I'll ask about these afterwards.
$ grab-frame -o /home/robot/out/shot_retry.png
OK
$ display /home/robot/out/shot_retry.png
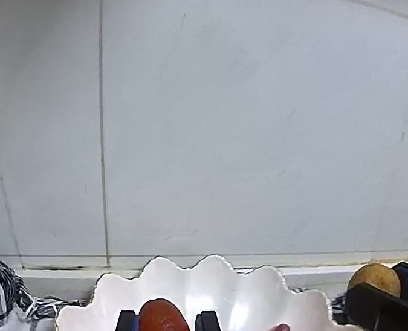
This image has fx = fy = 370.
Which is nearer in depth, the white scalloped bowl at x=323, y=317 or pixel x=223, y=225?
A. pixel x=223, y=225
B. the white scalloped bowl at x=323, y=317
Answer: B
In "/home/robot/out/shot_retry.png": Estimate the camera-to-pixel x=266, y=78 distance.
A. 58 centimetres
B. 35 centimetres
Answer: B
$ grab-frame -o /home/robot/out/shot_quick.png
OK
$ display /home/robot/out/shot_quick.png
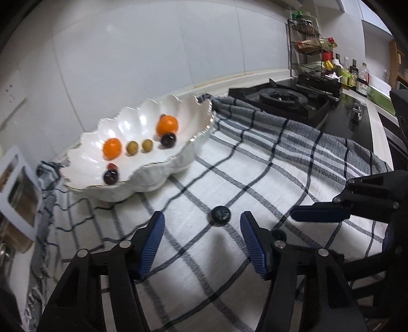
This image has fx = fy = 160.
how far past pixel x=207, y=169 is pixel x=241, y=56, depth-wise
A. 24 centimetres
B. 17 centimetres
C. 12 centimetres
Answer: A
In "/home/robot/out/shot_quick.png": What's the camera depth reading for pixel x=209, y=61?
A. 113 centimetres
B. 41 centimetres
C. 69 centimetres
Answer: B
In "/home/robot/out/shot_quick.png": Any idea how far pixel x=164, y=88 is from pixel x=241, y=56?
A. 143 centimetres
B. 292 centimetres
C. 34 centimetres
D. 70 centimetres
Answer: C
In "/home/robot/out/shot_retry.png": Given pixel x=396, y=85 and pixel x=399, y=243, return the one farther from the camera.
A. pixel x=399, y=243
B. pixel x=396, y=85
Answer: A
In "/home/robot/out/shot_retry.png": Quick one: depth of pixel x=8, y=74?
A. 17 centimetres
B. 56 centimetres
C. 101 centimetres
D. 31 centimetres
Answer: D
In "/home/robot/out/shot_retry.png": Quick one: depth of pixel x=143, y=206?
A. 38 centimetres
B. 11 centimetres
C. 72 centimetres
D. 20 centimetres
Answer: A
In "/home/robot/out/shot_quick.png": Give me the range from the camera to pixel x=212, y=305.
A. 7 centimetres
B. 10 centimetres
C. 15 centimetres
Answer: B
